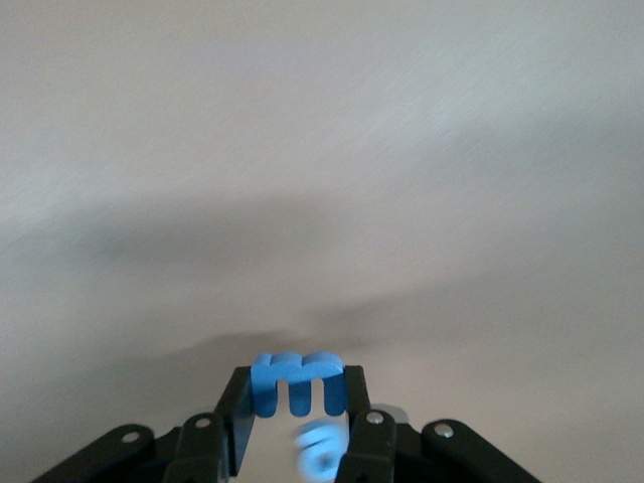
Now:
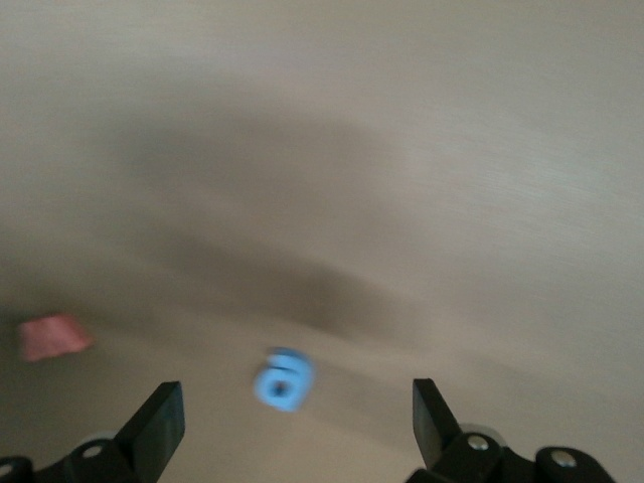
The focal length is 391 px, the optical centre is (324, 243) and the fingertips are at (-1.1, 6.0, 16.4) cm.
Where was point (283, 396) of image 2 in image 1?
[331, 467]
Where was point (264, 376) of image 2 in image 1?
[305, 456]
